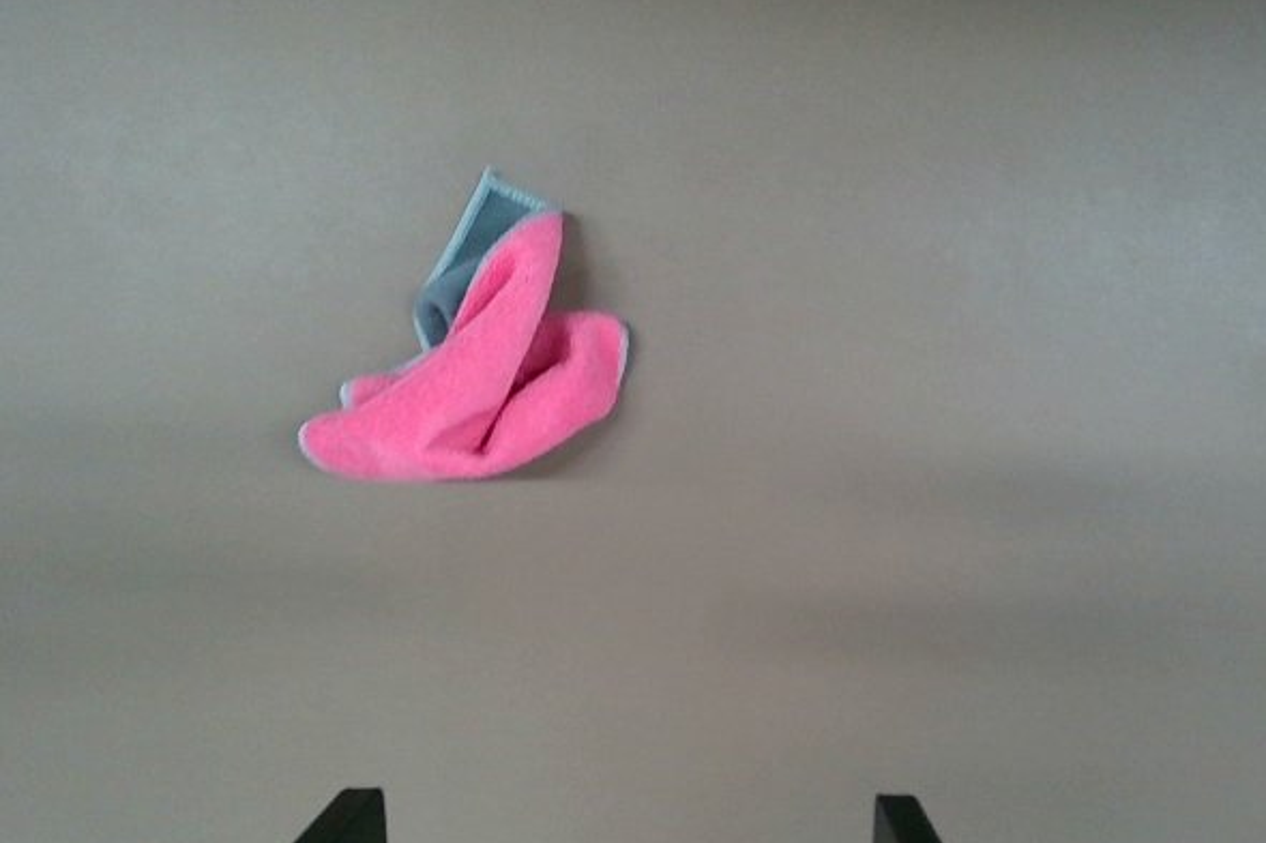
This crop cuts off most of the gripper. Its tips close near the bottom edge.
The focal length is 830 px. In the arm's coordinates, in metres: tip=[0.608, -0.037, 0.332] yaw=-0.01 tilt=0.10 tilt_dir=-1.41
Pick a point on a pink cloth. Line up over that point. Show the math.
Pink cloth: at (518, 378)
Spot straight below the gripper: (658, 492)
Gap right in the picture ≈ -0.074 m
Gap up in the picture ≈ 0.069 m
Picture right, in the arm's axes = (cos(yaw), sin(yaw)) = (cos(-0.01), sin(-0.01)) = (1.000, -0.010)
Picture up, in the arm's axes = (-sin(yaw), cos(yaw)) = (0.010, 1.000)
Move = gap right * picture right + gap up * picture up = -0.074 * (1.000, -0.010) + 0.069 * (0.010, 1.000) = (-0.073, 0.070) m
Goal = tip + move = (0.608, -0.037) + (-0.073, 0.070) = (0.535, 0.033) m
Length of the move = sqrt((-0.073)^2 + 0.070^2) = 0.101 m
Lined up before moving (within 0.02 m)? 0.101 >= 0.02, so no
